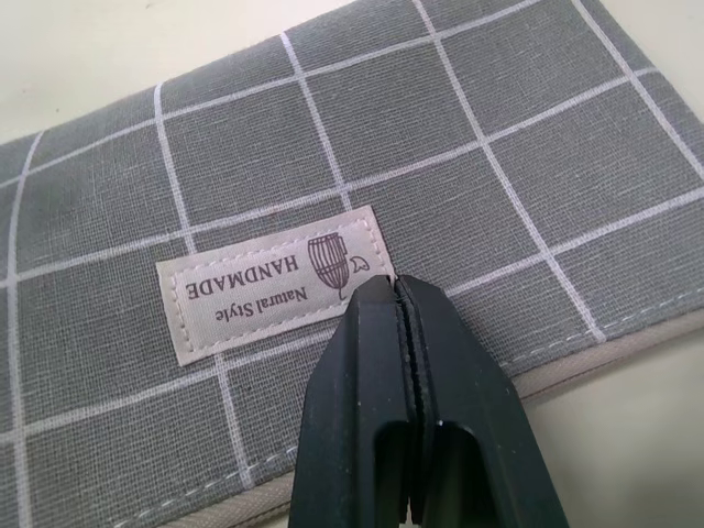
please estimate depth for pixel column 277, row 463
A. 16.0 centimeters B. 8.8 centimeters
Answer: B
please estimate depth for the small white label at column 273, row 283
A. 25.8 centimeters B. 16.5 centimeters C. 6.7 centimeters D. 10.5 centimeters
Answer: D
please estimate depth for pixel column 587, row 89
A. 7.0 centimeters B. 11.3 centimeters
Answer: B
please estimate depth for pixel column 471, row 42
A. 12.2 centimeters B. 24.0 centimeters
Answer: A
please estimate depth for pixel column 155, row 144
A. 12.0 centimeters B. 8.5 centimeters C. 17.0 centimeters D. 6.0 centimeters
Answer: A
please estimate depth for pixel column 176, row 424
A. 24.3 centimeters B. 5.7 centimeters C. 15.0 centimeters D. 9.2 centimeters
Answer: D
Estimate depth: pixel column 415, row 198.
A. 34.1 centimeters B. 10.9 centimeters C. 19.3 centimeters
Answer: B
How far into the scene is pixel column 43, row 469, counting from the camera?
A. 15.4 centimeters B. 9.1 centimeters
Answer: B
